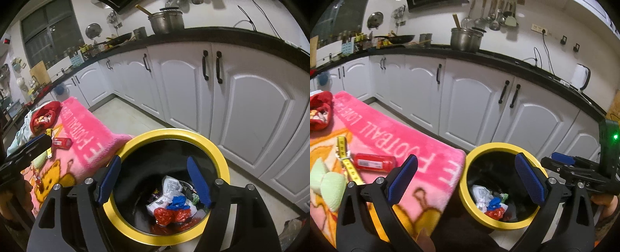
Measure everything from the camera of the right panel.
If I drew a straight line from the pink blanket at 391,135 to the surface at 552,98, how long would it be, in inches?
About 25.5 in.
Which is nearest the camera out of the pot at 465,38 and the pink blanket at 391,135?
The pink blanket.
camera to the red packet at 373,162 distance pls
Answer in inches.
About 6.3 in.
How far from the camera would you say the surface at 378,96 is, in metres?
About 1.205 m.
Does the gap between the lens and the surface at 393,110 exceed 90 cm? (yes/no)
Yes.
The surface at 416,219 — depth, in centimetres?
About 12.7 cm.
